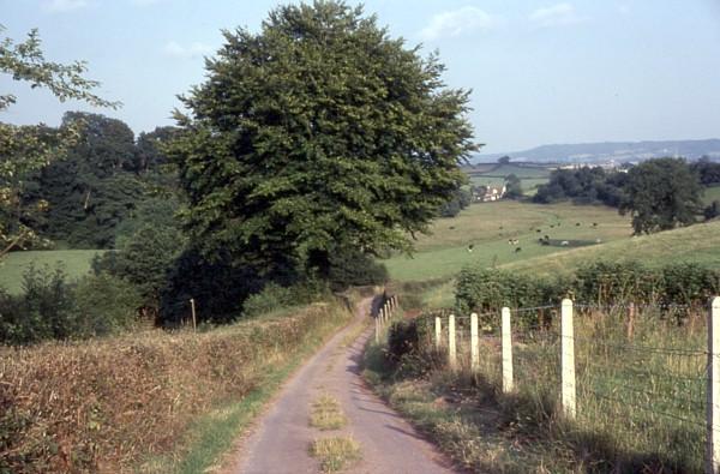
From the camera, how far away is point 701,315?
11.8 m

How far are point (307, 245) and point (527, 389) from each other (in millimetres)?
24334

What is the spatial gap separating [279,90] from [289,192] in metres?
4.36

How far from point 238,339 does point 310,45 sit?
1975 cm

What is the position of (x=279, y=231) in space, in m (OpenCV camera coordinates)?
(-3.57, -0.26, 37.09)

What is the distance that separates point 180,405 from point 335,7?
2884 cm

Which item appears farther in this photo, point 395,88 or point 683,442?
point 395,88

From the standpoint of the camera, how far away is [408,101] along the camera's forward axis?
37.0 m

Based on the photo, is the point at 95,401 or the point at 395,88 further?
the point at 395,88

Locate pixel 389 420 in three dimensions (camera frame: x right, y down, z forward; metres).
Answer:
(0.46, 2.90, 13.31)

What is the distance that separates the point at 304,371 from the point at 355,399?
322 inches

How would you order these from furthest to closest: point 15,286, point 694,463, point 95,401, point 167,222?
point 167,222, point 15,286, point 95,401, point 694,463

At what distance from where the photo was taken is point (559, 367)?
32.8 ft

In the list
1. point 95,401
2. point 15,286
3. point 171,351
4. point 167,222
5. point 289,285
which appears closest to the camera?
point 95,401

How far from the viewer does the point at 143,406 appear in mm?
10953

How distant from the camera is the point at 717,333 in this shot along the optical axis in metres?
6.63

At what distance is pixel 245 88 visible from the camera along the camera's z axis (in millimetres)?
34938

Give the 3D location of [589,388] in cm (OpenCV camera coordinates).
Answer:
(254, 167, 932)

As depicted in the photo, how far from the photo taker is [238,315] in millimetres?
44219

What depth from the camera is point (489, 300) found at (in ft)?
76.7

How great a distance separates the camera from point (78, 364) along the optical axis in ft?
30.4

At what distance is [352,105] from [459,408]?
24.3 meters

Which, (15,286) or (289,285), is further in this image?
(289,285)
